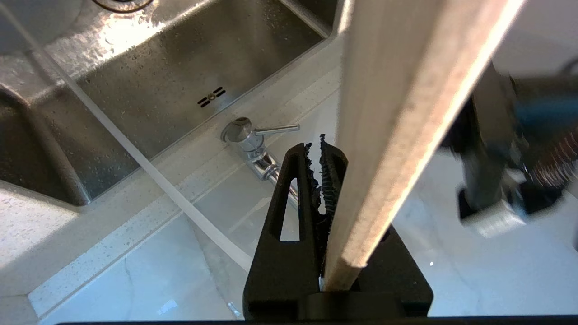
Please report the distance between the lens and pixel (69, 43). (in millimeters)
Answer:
around 439 mm
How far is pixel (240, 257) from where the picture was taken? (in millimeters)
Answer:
around 312 mm
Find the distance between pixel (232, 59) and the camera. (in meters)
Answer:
around 0.524 m
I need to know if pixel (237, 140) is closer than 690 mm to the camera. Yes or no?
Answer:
yes
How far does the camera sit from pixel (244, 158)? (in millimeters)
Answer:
around 494 mm
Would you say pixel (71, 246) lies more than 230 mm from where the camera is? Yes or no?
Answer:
yes
